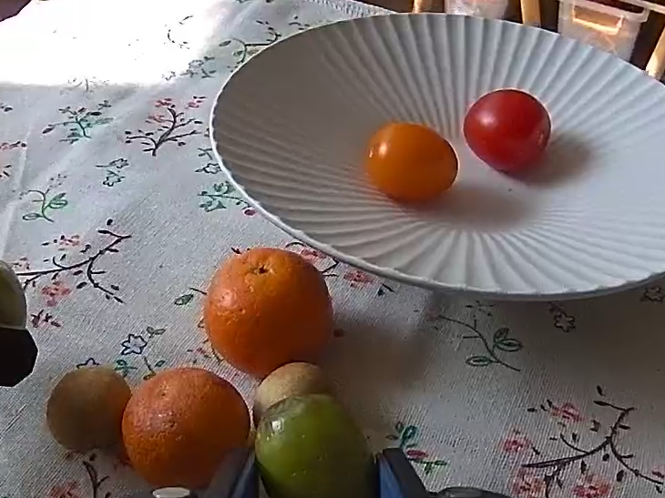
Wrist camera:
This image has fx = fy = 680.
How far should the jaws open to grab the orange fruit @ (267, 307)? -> 0.039 m
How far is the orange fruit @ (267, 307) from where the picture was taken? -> 0.201 m
